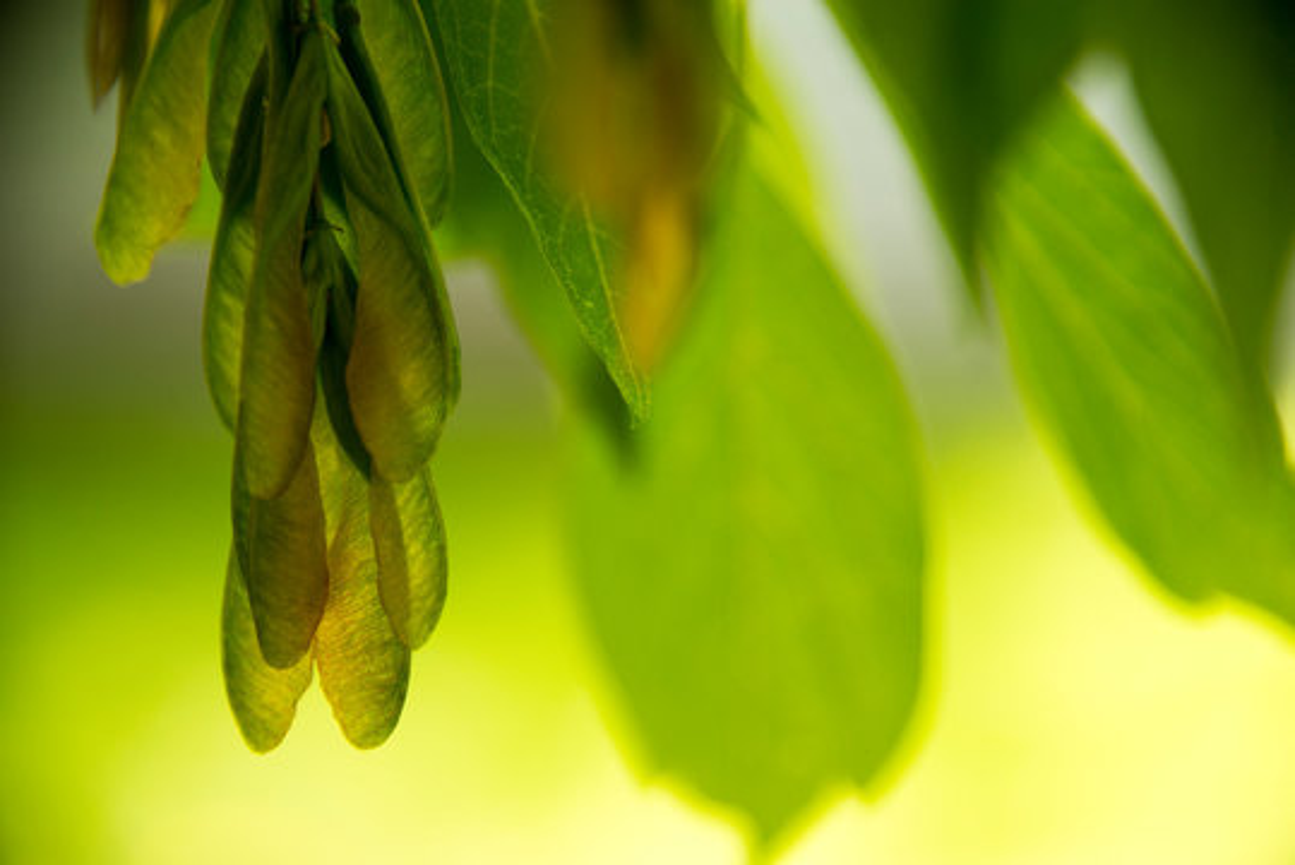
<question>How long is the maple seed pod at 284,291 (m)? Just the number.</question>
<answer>0.033</answer>
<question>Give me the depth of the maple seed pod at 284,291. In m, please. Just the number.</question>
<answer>0.141</answer>
